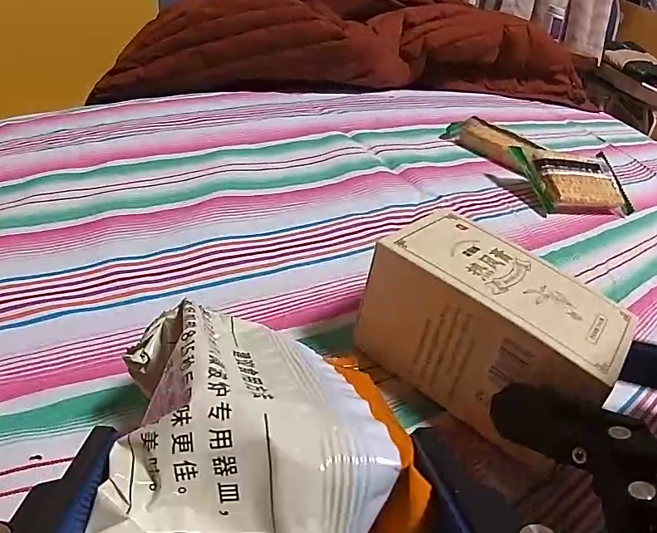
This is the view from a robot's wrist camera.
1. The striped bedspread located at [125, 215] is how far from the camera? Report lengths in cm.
26.1 centimetres
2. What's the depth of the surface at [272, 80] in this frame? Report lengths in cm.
46.5 centimetres
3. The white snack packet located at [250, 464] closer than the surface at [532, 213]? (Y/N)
Y
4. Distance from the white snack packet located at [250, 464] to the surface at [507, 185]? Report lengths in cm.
34.9 centimetres
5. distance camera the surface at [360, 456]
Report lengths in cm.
9.1 centimetres
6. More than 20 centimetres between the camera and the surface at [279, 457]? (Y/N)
N
